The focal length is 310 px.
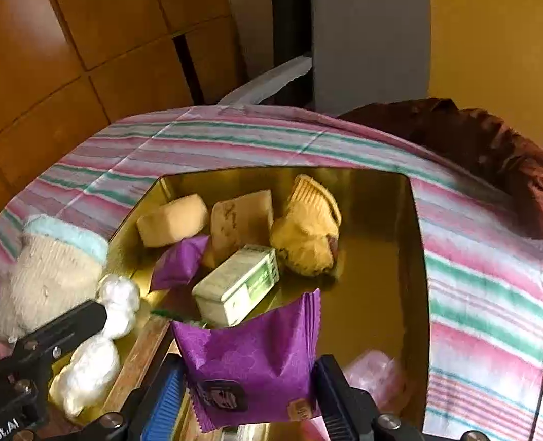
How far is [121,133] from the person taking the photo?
67.9 centimetres

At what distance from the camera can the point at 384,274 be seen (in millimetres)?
260

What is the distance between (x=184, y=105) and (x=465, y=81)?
39.05 inches

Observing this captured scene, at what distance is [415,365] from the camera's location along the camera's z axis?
16.2 cm

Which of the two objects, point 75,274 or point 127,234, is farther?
point 127,234

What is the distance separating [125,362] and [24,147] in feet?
2.668

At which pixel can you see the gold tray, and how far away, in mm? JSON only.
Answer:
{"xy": [403, 279], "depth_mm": 248}

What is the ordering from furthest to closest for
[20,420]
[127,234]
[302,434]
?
[127,234] > [302,434] > [20,420]

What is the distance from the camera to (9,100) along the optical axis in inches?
23.06

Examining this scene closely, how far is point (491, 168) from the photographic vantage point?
0.310 meters

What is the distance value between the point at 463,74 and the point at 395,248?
0.713 m

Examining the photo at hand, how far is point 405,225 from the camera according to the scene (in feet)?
0.892

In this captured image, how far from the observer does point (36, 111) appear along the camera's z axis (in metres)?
0.672

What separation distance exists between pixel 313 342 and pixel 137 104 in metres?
1.100

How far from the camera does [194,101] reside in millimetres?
1211

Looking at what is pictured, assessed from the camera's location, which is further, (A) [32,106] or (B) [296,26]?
(B) [296,26]

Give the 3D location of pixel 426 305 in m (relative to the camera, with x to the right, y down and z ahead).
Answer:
(0.099, 0.049, 0.175)

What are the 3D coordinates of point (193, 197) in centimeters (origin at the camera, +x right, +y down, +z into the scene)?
(-8.0, -2.5, 31.8)
